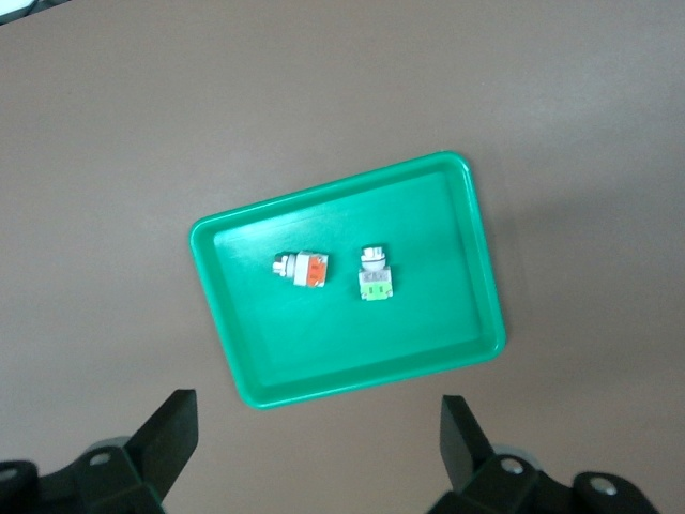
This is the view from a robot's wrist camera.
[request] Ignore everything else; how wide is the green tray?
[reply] 33.5 cm
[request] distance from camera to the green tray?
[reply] 53.3 cm
